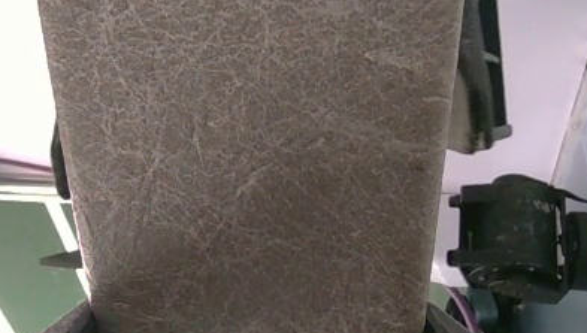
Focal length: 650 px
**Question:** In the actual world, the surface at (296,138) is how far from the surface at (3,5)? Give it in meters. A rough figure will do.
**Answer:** about 0.87 meters

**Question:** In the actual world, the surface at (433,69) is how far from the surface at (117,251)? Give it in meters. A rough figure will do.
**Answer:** about 0.06 meters

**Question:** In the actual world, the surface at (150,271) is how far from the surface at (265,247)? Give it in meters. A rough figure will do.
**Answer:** about 0.02 meters

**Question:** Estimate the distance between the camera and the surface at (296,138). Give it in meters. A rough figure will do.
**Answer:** about 0.11 meters

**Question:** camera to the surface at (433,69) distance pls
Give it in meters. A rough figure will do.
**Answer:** about 0.10 meters

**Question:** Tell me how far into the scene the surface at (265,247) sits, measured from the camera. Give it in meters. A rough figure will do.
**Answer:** about 0.11 meters

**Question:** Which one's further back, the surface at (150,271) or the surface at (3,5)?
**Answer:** the surface at (3,5)

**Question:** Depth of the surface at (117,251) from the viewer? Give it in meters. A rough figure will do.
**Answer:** about 0.11 meters

